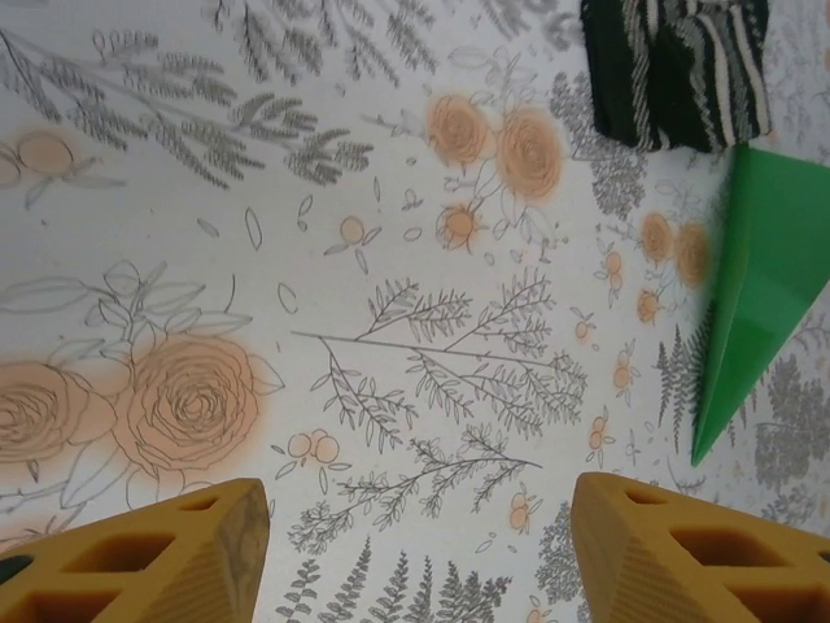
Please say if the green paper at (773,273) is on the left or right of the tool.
right
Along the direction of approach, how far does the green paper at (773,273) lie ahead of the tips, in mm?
218
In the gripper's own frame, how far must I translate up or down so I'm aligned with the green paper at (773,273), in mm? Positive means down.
38
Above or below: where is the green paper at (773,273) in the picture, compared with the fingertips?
above
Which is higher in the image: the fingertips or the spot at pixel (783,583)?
the fingertips
